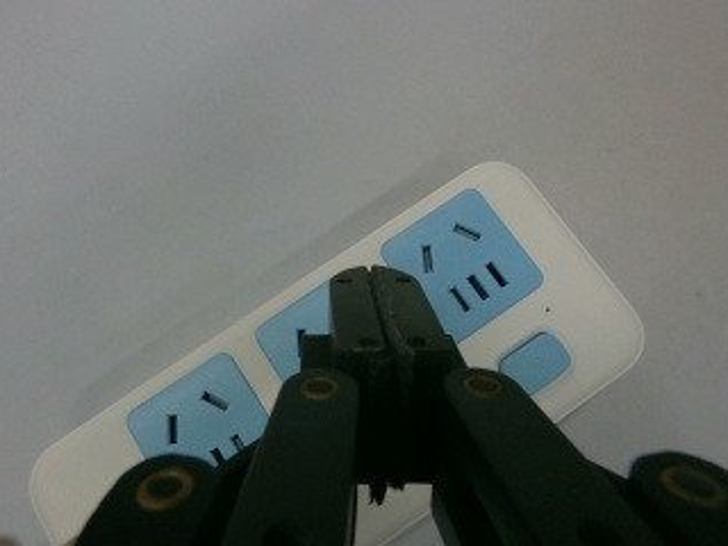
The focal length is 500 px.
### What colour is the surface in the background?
Grey

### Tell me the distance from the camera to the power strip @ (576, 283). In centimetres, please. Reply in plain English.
Around 14.1 cm.

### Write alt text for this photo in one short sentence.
A dark gripper reaches over a white power strip with blue socket panels on a plain grey surface.

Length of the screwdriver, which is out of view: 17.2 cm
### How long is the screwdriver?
17.2 cm

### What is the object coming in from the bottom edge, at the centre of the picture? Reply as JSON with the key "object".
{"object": "robot gripper"}

